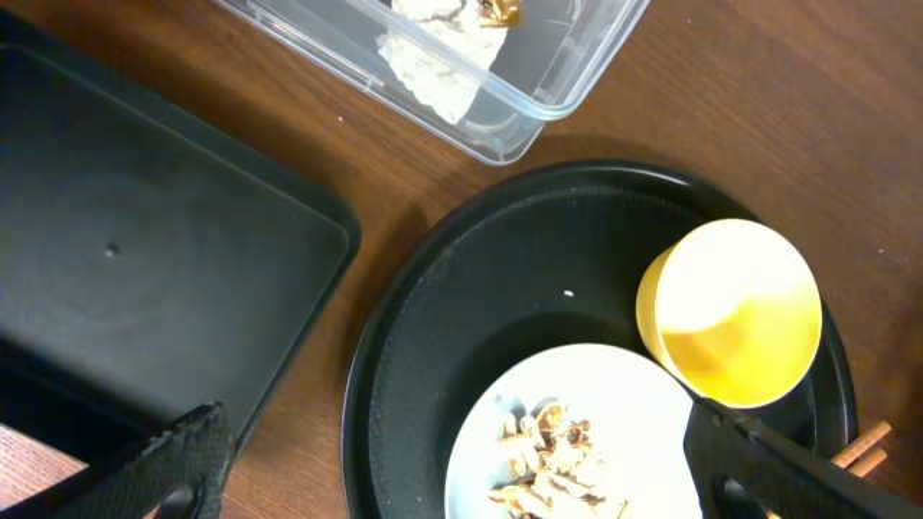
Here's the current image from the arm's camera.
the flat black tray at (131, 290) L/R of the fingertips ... left
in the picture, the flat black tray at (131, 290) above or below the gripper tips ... above
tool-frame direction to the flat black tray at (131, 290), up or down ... down
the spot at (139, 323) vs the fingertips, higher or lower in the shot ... higher
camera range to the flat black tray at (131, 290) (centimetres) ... 28.7
